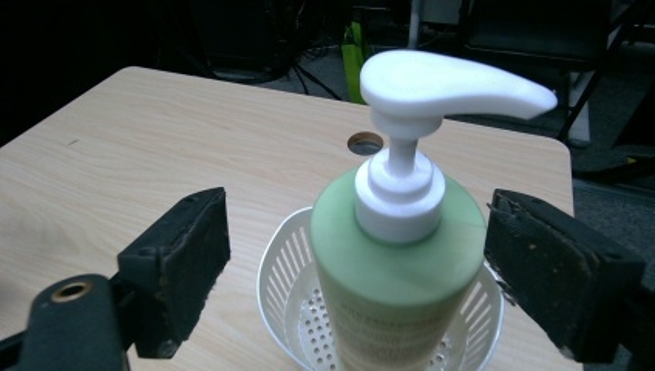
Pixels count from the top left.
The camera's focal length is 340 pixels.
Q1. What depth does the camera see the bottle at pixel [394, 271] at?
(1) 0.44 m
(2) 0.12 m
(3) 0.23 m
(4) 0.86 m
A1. (2) 0.12 m

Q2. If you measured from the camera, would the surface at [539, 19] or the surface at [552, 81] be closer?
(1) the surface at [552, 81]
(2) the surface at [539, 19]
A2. (2) the surface at [539, 19]

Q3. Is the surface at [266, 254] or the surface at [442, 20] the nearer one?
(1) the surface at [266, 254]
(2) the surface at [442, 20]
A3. (1) the surface at [266, 254]

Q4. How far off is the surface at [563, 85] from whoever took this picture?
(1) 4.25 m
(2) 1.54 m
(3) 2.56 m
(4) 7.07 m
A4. (2) 1.54 m

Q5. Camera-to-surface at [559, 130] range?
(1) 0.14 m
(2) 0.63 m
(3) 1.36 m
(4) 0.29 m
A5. (3) 1.36 m

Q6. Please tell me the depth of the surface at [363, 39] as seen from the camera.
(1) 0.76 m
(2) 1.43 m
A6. (2) 1.43 m

